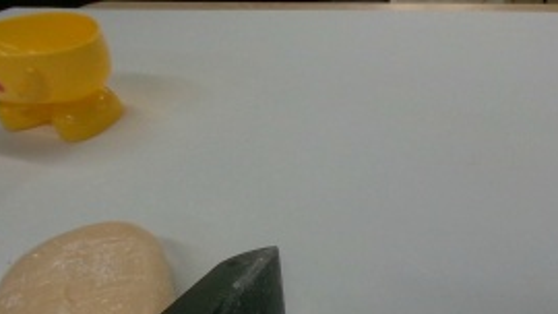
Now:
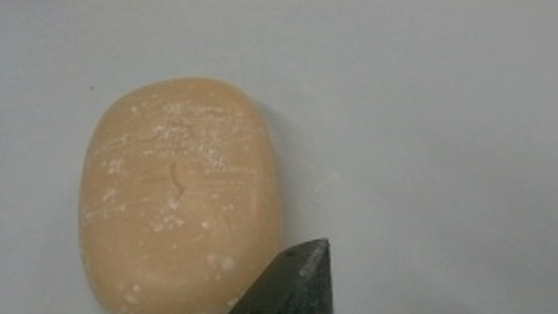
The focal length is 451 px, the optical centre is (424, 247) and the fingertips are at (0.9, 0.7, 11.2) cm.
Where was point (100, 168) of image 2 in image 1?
out of view
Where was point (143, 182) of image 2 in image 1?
[37, 306]
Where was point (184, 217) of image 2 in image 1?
out of view
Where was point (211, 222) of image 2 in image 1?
out of view
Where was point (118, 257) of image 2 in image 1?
out of view
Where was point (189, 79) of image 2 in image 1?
[89, 225]
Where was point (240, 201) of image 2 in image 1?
[129, 300]
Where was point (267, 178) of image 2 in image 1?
[158, 281]
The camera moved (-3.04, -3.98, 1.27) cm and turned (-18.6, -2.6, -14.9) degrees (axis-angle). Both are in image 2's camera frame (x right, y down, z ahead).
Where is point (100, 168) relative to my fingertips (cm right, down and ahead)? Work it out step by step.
Same point in image 1: out of view, so can't triangulate
Depth by eye ≈ 13.0 cm
Right of the camera ≈ -9.5 cm
Down from the camera ≈ -2.3 cm
From the fingertips = (right, down, depth) - fingertips = (-9.5, -2.3, 13.0) - (0.9, 0.7, 11.2) = (-10.4, -3.0, 1.8) cm
Between the fingers? no
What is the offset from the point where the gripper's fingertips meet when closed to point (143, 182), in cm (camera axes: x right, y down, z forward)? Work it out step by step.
Same point in image 1: (37, 306)
Lens distortion: small
Without the rotation = (37, 306) rotated by (18.6, 2.6, 14.9) degrees = (71, 59)
Parallax in y = 59 - 182 = -123 px
Pixels from centre = 59 - 247 = -188 px
Depth = (focal length × move down - pixels from centre × move ahead) / parallax = (451 × (-3.98) - (-188) × 1.27) / (-123) = (-1794.98 - (-238.76)) / (-123) = -1556.22 / (-123) = 12.7 cm
Right of the camera = (x - centre x) × depth / focal length = (143 - 424) × 12.7 / 451 = -7.9 cm
Down from the camera = (y - centre y) × depth / focal length = (182 - 247) × 12.7 / 451 = -1.8 cm
From the fingertips = (right, down, depth) - fingertips = (-7.9, -1.8, 12.7) - (0.9, 0.7, 11.2) = (-8.8, -2.5, 1.5) cm
Between the fingers? no
